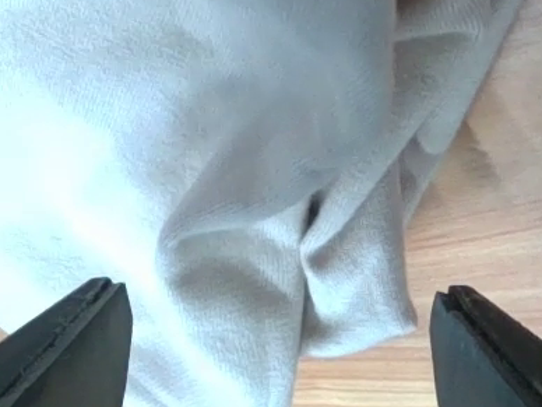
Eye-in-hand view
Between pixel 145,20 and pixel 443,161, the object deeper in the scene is pixel 443,161.
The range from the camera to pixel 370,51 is 13.1 cm.
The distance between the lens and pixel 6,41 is 15.9 cm.
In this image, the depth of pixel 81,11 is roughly 14.7 cm.
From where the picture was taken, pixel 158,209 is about 16.6 cm away.
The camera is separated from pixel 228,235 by 17.2 cm.
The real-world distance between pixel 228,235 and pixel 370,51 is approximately 5.4 cm.
